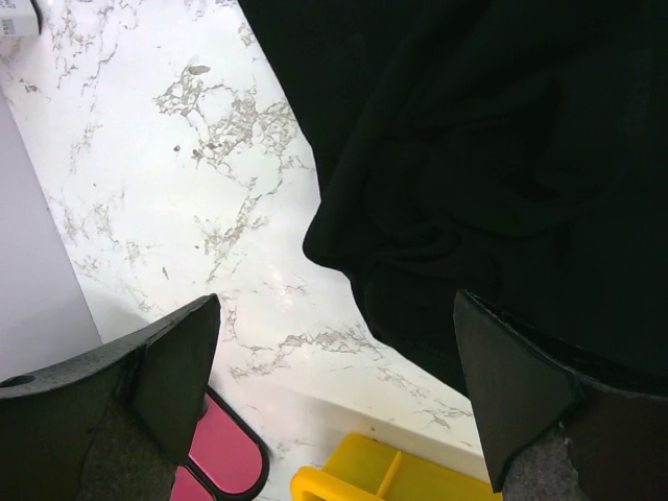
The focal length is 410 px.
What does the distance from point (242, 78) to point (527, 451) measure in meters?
0.236

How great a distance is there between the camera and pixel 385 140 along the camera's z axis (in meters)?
0.179

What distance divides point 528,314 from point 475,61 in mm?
120

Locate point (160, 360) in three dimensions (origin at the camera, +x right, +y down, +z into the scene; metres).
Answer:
(-0.044, 0.027, 0.100)

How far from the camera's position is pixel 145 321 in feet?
1.391

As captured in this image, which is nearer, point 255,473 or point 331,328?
point 331,328

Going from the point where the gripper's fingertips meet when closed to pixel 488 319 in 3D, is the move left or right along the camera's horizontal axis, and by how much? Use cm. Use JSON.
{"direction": "right", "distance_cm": 4.4}

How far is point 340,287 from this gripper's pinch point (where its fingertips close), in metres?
0.122

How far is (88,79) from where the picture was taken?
0.317m

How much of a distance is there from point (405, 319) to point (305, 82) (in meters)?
0.134

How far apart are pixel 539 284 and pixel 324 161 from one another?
125mm

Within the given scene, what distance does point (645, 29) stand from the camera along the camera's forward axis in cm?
13.1

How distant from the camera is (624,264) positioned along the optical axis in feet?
0.570

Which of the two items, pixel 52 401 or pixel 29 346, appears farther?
pixel 29 346

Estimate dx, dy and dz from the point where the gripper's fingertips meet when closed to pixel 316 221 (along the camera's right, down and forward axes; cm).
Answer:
(-1.0, -3.3, 5.2)

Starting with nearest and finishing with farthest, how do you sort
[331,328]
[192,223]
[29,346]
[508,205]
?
[508,205] < [331,328] < [192,223] < [29,346]

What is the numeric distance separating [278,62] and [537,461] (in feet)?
0.700

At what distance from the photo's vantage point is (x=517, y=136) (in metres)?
0.169

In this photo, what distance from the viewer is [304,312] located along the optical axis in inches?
11.75

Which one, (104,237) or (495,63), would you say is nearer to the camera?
(495,63)

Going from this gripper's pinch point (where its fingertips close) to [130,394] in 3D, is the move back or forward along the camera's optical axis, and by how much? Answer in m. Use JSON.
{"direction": "back", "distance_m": 0.063}

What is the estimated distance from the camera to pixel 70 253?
0.449 meters

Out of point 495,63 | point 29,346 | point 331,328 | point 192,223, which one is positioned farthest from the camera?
point 29,346

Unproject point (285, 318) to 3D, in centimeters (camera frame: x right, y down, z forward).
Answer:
(-4.1, 5.1, 31.1)

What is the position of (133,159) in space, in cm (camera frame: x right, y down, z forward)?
(-16.7, -7.5, 32.8)

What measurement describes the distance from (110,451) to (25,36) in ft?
1.307

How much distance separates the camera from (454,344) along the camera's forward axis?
0.202 metres
